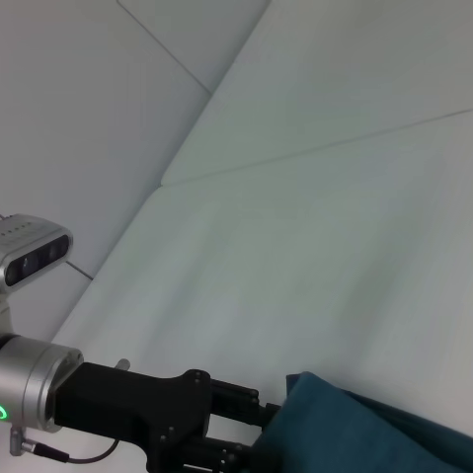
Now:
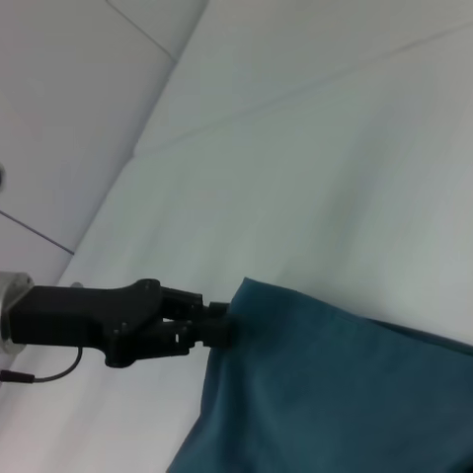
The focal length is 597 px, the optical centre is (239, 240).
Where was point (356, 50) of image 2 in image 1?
[401, 111]
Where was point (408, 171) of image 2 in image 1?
[452, 249]
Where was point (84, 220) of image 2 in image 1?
[105, 246]
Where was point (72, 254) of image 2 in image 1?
[90, 279]
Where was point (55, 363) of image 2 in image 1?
hidden
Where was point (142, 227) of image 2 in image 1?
[164, 263]
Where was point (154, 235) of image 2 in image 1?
[176, 273]
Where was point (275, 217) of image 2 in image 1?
[305, 275]
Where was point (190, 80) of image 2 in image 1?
[223, 116]
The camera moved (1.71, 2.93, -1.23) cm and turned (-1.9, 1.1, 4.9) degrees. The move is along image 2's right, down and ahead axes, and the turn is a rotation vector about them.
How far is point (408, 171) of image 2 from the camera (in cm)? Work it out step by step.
Same point in image 1: (452, 249)
Lens distortion: small
Corrected for the turn = (452, 249) rotated by (1.9, -1.1, -4.9) degrees = (438, 212)
Parallax in y = 212 - 171 = 41 px
Pixels from centre = 212 - 240 = -28 px
Depth = (focal length * move down - pixels from centre * move ahead) / parallax = (597 * 2.93 - (-28) * (-1.23)) / 41 = (1749.21 - 34.44) / 41 = 1714.77 / 41 = 41.8 cm
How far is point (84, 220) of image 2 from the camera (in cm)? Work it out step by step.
Same point in image 1: (105, 246)
Lens distortion: small
Corrected for the turn = (105, 246) rotated by (1.9, -1.1, -4.9) degrees = (93, 238)
Parallax in y = 238 - 220 = 18 px
Pixels from centre = 238 - 240 = -2 px
Depth = (focal length * move down - pixels from centre * move ahead) / parallax = (597 * 2.93 - (-2) * (-1.23)) / 18 = (1749.21 - 2.46) / 18 = 1746.75 / 18 = 97.0 cm
